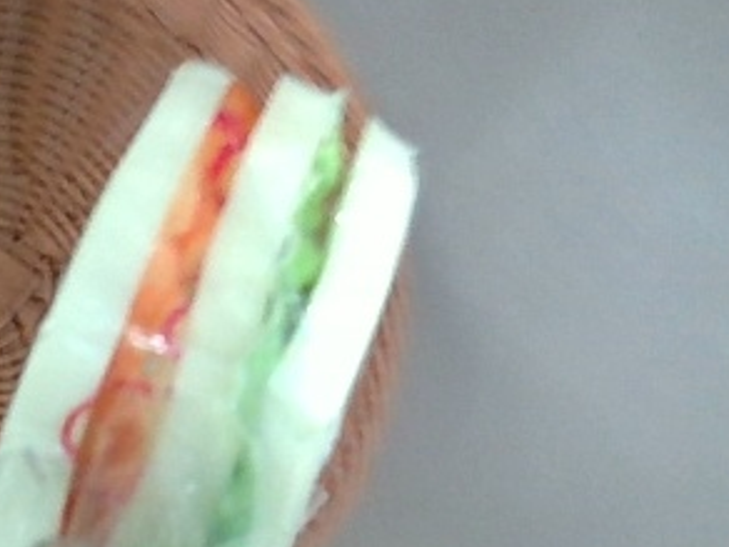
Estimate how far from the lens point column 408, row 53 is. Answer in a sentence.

From the lens, point column 408, row 53 is about 34.6 cm away.

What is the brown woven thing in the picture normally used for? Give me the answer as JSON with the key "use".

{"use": "holding or serving food and other items"}

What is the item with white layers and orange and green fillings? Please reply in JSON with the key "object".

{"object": "sandwich"}

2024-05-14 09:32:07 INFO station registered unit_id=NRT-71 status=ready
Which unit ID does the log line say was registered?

NRT-71

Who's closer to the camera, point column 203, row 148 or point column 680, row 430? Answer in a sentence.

Of point column 203, row 148 and point column 680, row 430, nearest the camera position is point column 203, row 148.

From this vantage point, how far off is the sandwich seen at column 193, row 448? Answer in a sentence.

From where the picture was taken, the sandwich seen at column 193, row 448 is about 12.5 cm away.

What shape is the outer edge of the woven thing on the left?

Its outer edge is curved and rounded.

